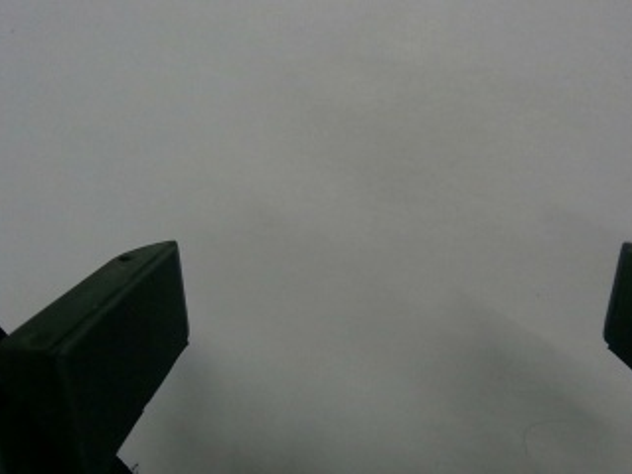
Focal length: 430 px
Input: whether the spot at (443, 342) is farther from the viewer than the spot at (198, 160)
Output: no
Input: Distance, the spot at (455, 307) to the spot at (486, 38) (mm)?
Output: 108
Input: Along the viewing direction, how far away is the spot at (486, 38) (mm)?
Output: 163
Input: Checking: how far is the spot at (380, 81) from my camera right now (mm)?
Output: 164
